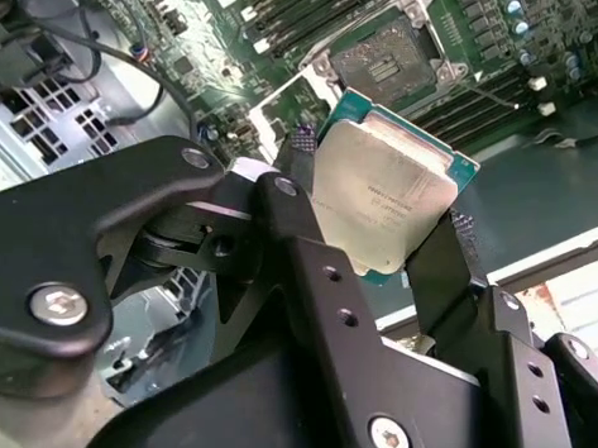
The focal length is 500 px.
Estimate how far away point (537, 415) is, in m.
0.08
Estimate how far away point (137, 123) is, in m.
0.39
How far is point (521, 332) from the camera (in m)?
0.11
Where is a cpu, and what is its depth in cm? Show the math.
Location: (390, 185)
Edge pixels: (314, 154), (432, 227)
Span in pixels = sqrt((432 - 314)^2 + (227 - 154)^2) = 139 px
Real span ≈ 4.1 cm
Distance from the camera = focal length * real span / span in pixels = 500 * 4.1 / 139 = 14.7 cm
